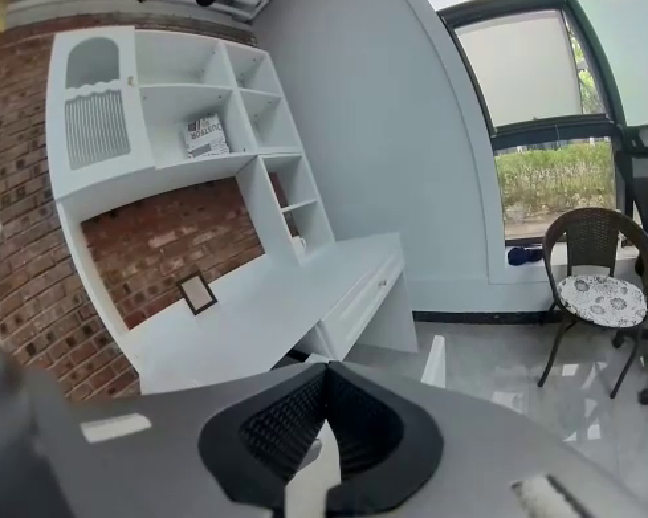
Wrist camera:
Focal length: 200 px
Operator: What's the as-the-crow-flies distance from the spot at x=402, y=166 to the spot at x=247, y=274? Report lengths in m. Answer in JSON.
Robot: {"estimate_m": 0.951}
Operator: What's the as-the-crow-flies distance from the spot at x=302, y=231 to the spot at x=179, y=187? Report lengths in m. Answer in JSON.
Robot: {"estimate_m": 0.650}
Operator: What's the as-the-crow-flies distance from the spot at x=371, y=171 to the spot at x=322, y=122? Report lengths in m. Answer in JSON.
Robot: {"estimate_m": 0.439}
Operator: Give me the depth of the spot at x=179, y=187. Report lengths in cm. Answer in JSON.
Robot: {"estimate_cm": 70.8}
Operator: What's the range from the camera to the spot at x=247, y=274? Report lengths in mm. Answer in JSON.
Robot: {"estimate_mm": 880}
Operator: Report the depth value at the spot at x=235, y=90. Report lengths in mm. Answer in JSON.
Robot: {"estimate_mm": 660}
